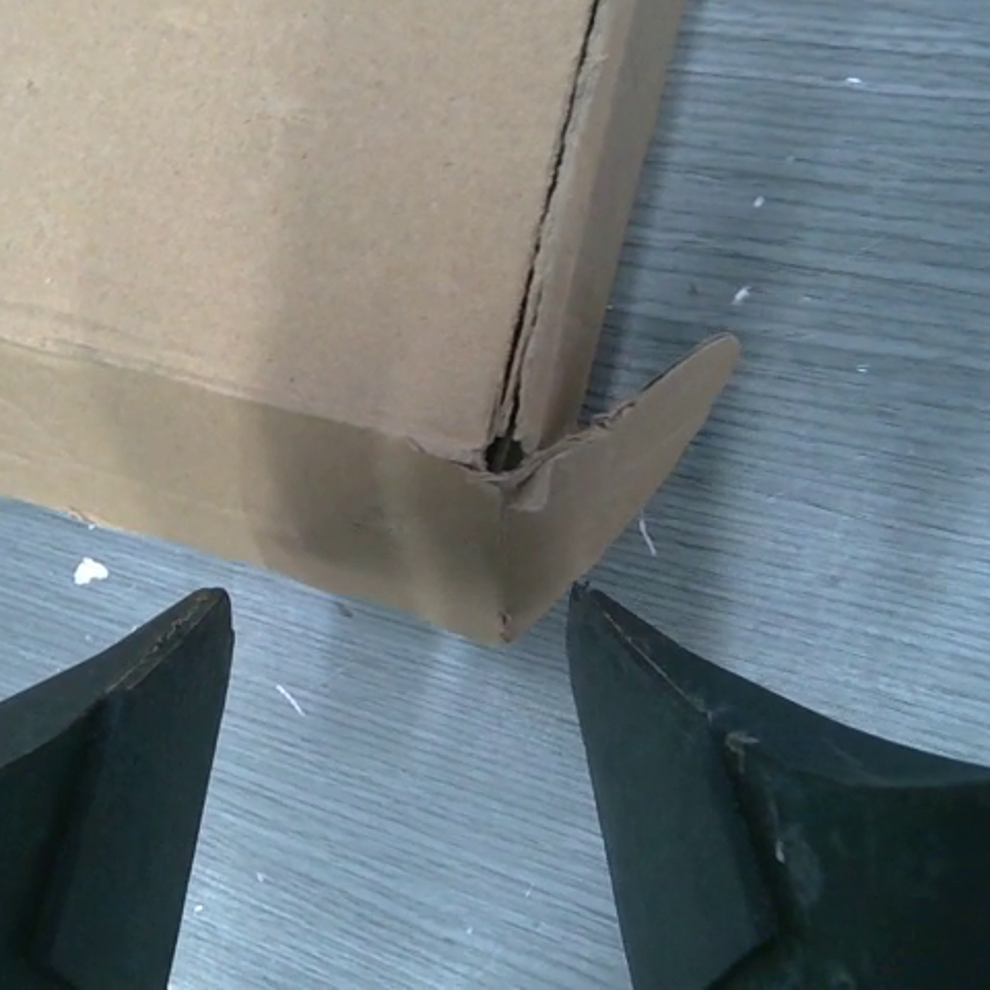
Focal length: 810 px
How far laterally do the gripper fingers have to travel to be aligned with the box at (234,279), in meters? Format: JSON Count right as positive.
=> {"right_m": -0.022}
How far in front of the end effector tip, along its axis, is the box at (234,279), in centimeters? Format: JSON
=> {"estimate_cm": 1.6}
